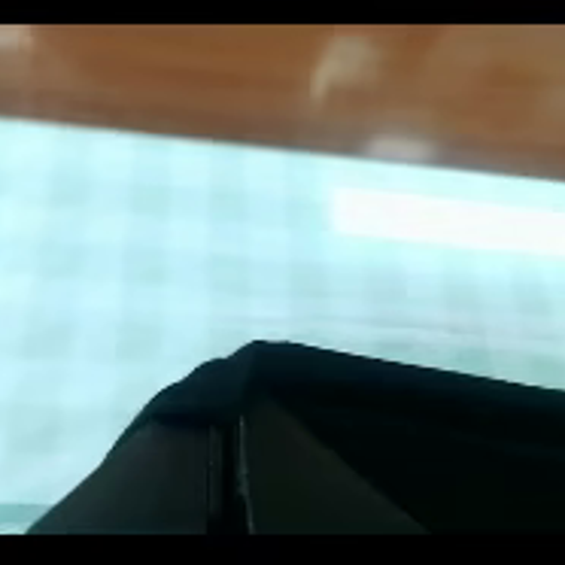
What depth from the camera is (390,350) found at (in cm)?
67.6

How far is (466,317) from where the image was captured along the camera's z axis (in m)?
0.717

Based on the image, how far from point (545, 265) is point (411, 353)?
0.198 m

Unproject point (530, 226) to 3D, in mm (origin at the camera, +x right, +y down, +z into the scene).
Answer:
(265, -60, 800)

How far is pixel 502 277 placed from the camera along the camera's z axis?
75.4 cm

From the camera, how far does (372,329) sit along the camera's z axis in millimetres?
686

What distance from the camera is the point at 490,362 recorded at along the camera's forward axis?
696mm

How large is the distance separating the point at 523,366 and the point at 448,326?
7.9 centimetres

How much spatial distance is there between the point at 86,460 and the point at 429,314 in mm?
348

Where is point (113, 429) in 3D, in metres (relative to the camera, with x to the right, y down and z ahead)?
(-0.134, 0.117, 0.571)

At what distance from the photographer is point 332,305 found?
0.690m

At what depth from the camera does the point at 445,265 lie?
0.745 meters

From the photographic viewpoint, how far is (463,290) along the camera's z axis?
734mm

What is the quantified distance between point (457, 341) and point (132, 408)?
1.023 ft

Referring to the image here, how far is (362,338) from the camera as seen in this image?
0.676 meters

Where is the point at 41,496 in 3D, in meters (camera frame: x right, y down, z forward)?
(-0.179, 0.160, 0.531)
